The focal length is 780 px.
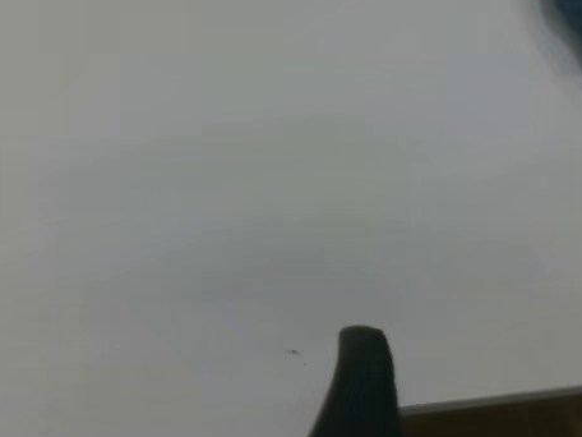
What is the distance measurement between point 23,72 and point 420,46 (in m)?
0.249

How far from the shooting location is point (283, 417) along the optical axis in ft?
1.243

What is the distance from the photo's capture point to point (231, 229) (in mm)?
434

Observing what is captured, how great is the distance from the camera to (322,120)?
46.9 cm

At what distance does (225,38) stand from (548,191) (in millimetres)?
219

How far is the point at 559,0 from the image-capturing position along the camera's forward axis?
0.489 m

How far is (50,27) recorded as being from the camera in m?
0.506

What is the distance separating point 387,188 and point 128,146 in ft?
0.507

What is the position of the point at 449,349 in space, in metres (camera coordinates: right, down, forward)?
(0.080, 0.066, 0.393)

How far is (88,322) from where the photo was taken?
1.339 ft

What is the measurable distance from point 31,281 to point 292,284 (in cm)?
14.0

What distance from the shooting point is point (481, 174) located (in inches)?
17.56

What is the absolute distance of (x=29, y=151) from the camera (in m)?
0.463

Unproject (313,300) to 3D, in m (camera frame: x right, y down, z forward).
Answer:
(0.012, 0.043, 0.410)

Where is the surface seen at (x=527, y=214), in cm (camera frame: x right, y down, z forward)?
(13.0, -0.3, 43.2)

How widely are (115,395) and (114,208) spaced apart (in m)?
0.108

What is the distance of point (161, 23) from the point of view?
1.657 ft

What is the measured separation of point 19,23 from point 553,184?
346 mm
